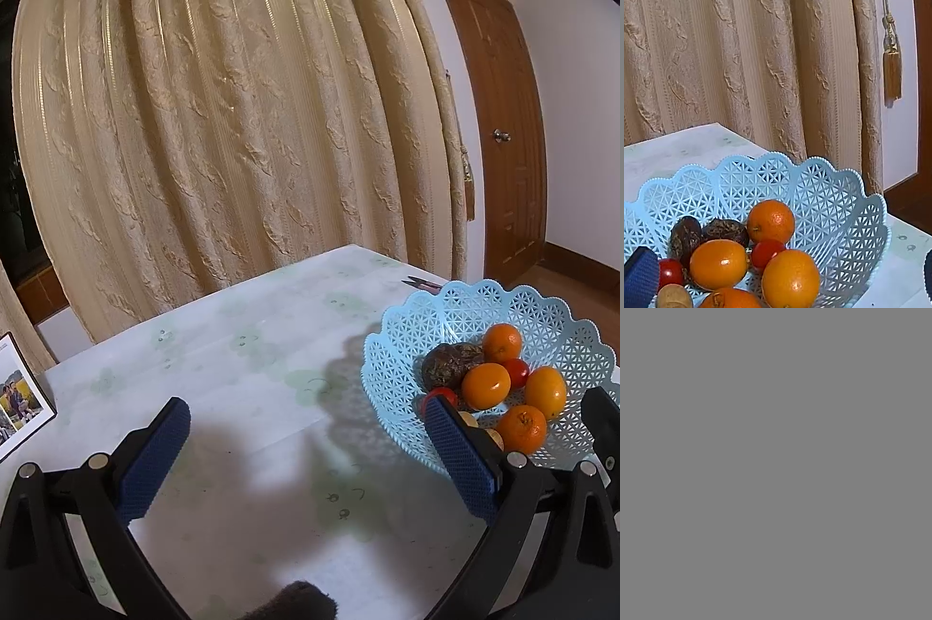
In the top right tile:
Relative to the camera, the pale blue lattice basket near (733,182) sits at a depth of 303 millimetres.
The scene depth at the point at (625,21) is 602 millimetres.
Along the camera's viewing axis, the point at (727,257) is 210 millimetres out.
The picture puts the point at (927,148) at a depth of 1499 millimetres.
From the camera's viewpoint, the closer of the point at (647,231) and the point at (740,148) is the point at (647,231).
